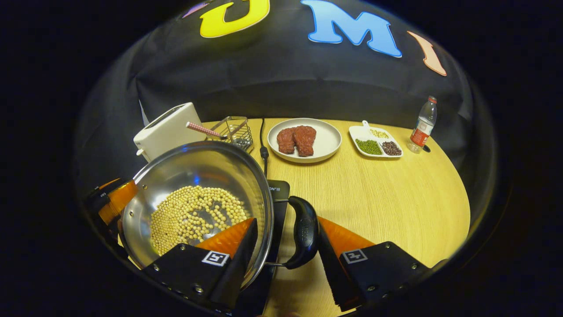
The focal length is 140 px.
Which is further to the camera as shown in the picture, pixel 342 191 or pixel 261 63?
pixel 261 63

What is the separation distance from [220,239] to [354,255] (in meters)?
0.104

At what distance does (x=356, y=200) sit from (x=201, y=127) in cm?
36.7

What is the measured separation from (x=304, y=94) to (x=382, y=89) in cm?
29.4

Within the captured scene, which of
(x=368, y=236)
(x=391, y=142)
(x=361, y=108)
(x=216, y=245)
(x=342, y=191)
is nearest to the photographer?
(x=216, y=245)

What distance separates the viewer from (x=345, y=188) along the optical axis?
0.270 meters

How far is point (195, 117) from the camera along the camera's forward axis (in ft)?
1.152

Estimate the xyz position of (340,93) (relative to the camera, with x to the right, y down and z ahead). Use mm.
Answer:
(198, -264, 404)

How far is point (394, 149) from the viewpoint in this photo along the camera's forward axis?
0.321 meters

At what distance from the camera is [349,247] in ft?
0.259

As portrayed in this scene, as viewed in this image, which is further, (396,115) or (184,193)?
(396,115)

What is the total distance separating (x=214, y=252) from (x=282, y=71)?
0.510 metres

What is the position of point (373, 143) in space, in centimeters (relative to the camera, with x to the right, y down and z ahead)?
(26.7, -6.0, 34.9)

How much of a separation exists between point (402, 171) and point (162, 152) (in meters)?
0.619

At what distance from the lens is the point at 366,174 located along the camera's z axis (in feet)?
0.946

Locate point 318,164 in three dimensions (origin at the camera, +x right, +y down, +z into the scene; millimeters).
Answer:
(86, 6, 332)

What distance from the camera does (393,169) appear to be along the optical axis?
28.3cm

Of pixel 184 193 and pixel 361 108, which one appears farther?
pixel 361 108

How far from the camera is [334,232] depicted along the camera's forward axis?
10.6 cm

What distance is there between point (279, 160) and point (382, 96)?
45.6 cm

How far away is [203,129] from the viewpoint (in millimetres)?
269

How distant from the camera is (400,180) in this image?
0.255 m

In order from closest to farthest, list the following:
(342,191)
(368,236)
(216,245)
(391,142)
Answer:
(216,245), (368,236), (342,191), (391,142)
